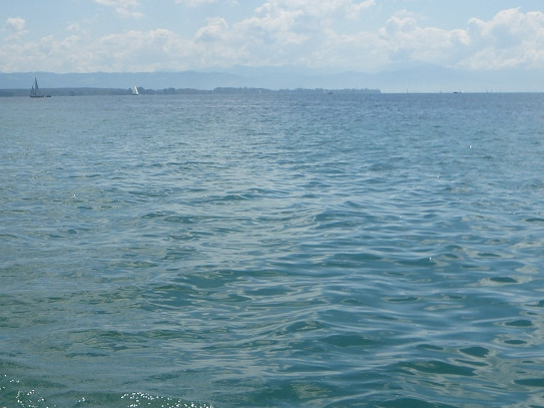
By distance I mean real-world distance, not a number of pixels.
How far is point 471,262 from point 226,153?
27.9 m

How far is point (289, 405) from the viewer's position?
8983mm

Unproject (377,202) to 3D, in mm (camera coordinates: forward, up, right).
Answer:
(23940, 9, 3427)

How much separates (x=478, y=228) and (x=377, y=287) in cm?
651

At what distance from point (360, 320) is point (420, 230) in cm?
767

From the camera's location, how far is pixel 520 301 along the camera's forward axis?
1317 cm

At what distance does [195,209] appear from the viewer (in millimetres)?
22015

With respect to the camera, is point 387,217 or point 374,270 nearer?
point 374,270

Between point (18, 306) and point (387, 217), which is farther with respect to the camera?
point (387, 217)

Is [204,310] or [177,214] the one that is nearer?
[204,310]

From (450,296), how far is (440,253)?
329cm

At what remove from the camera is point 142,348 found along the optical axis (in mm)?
10534

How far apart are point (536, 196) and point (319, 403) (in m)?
18.0

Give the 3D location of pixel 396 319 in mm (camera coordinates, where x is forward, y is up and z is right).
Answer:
(12142, -1967, 2066)

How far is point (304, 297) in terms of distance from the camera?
1317 cm

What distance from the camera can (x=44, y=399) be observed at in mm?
8766

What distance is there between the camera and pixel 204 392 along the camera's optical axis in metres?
9.19

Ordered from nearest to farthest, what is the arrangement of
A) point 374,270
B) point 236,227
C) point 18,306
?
point 18,306
point 374,270
point 236,227

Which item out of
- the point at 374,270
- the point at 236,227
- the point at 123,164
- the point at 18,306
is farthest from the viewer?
the point at 123,164

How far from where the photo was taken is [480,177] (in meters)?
30.3

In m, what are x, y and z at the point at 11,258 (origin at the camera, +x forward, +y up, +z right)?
(15.06, -1.23, -5.90)

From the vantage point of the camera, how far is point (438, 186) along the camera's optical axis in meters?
27.8

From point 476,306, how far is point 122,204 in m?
13.0
